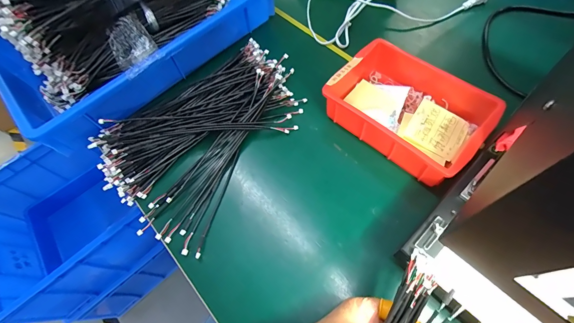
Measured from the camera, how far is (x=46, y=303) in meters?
0.76

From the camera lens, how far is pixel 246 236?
37.7 cm

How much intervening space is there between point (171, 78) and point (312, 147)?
273 millimetres

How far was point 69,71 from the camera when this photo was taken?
421mm

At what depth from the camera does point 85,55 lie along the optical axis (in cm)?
43.4

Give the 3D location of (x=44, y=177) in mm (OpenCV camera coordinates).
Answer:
(-748, 48, 915)

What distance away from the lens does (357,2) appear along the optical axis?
20.80 inches

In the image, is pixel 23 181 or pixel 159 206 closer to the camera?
pixel 159 206

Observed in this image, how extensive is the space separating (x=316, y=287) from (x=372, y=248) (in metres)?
0.08

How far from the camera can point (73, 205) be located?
1.01 m

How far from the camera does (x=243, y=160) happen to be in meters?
0.43

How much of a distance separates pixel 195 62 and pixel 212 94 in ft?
0.28

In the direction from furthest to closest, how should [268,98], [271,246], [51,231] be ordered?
1. [51,231]
2. [268,98]
3. [271,246]

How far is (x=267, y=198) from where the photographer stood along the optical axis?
1.309 ft

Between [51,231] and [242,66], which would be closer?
[242,66]

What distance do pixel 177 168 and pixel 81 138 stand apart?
0.17 metres

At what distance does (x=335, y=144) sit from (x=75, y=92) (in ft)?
1.29

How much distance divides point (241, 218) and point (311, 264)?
0.11m

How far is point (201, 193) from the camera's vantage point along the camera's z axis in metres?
0.41

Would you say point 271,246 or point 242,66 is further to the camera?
point 242,66

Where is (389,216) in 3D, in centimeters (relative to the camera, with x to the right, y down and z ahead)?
(12.9, 6.9, 36.6)

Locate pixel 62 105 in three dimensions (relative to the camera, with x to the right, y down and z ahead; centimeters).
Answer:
(-33.9, -8.5, 44.6)

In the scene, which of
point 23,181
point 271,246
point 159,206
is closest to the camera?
point 271,246
